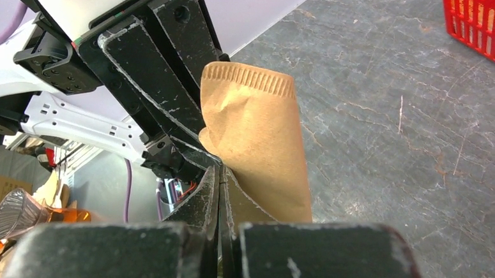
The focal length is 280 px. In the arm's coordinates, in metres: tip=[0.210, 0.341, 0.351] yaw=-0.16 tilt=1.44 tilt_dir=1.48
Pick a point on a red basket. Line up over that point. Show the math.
Red basket: pixel (469, 11)
Going straight down, the gripper lands at: (337, 253)
Error right in the image ≈ 0.244 m
Error up in the image ≈ 0.266 m
Image right, in the arm's axes = (cos(yaw), sin(yaw)) = (cos(-0.16), sin(-0.16)) = (0.987, -0.159)
Image up, in the arm's axes = (-sin(yaw), cos(yaw)) = (0.159, 0.987)
Move = error right × image right + error up × image up = 0.244 × (0.987, -0.159) + 0.266 × (0.159, 0.987) = (0.283, 0.224) m
Target = tip + move = (0.210, 0.341) + (0.283, 0.224) = (0.493, 0.565) m
Distance to move = √(0.283² + 0.224²) = 0.361 m
Lined up before the move (within 0.02 m)? 0.361 ≥ 0.02, so no
